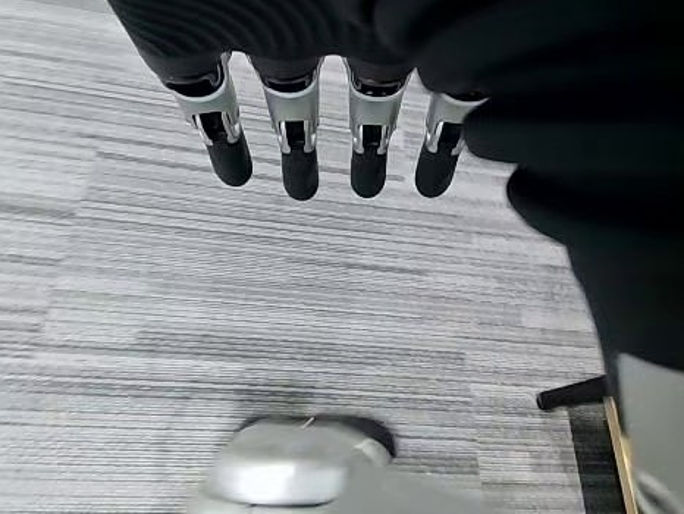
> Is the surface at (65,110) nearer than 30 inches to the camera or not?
Yes.
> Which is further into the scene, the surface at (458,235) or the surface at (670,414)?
The surface at (458,235).
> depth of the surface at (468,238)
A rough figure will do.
26 inches.
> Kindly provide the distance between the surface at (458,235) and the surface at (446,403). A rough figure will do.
9 inches.
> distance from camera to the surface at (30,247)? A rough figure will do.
21 inches.
